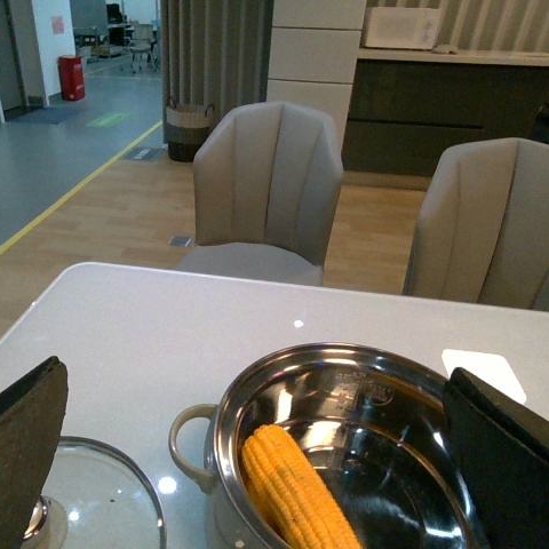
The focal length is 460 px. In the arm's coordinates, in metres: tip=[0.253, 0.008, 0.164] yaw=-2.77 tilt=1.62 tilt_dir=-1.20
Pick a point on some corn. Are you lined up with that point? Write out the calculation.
Corn: at (299, 494)
Going straight down, the gripper lands: below the picture
Offset right in the picture ≈ 0.061 m
Offset up in the picture ≈ 0.151 m
Picture right, in the arm's axes = (cos(yaw), sin(yaw)) = (cos(-2.77), sin(-2.77)) = (-0.932, -0.363)
Picture up, in the arm's axes = (-sin(yaw), cos(yaw)) = (0.363, -0.932)
Move = offset right × picture right + offset up × picture up = 0.061 × (-0.932, -0.363) + 0.151 × (0.363, -0.932) = (-0.002, -0.163) m
Target = tip + move = (0.253, 0.008) + (-0.002, -0.163) = (0.251, -0.155) m
Length of the move = √((-0.002)² + (-0.163)²) = 0.163 m
Lined up (within 0.02 m)? 0.163 ≥ 0.02, so no
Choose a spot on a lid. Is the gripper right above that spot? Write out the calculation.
Lid: at (110, 492)
Going straight down, the gripper lands: below the picture
Offset right in the picture ≈ -0.104 m
Offset up in the picture ≈ 0.228 m
Picture right, in the arm's axes = (cos(yaw), sin(yaw)) = (cos(-2.77), sin(-2.77)) = (-0.932, -0.363)
Picture up, in the arm's axes = (-sin(yaw), cos(yaw)) = (0.363, -0.932)
Move = offset right × picture right + offset up × picture up = -0.104 × (-0.932, -0.363) + 0.228 × (0.363, -0.932) = (0.180, -0.175) m
Target = tip + move = (0.253, 0.008) + (0.180, -0.175) = (0.433, -0.167) m
Length of the move = √(0.180² + (-0.175)²) = 0.251 m
Lined up (within 0.02 m)? 0.251 ≥ 0.02, so no
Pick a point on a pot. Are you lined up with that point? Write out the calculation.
Pot: at (220, 440)
Going straight down, the gripper lands: below the picture
Offset right in the picture ≈ 0.002 m
Offset up in the picture ≈ 0.181 m
Picture right, in the arm's axes = (cos(yaw), sin(yaw)) = (cos(-2.77), sin(-2.77)) = (-0.932, -0.363)
Picture up, in the arm's axes = (-sin(yaw), cos(yaw)) = (0.363, -0.932)
Move = offset right × picture right + offset up × picture up = 0.002 × (-0.932, -0.363) + 0.181 × (0.363, -0.932) = (0.064, -0.169) m
Target = tip + move = (0.253, 0.008) + (0.064, -0.169) = (0.317, -0.161) m
Length of the move = √(0.064² + (-0.169)²) = 0.181 m
Lined up (within 0.02 m)? 0.181 ≥ 0.02, so no
